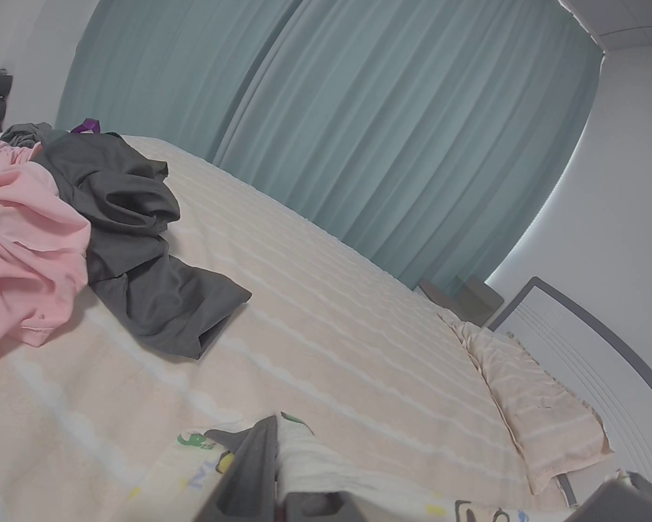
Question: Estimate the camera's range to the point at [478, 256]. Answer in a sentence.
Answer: The camera is 56.6 inches from the point at [478, 256].

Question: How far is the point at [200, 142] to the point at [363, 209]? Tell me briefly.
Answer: Somewhere around 39.2 inches.

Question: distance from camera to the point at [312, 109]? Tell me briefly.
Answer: Estimated at 45.7 inches.

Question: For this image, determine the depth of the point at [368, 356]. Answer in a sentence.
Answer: I'd say 14.3 inches.

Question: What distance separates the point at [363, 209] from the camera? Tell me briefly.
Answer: 52.2 inches.

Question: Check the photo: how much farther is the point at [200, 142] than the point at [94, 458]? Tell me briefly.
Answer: 45.0 inches farther.

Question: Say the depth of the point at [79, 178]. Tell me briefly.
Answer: Around 7.3 inches.

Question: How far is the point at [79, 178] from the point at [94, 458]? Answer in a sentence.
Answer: They're about 11.5 inches apart.

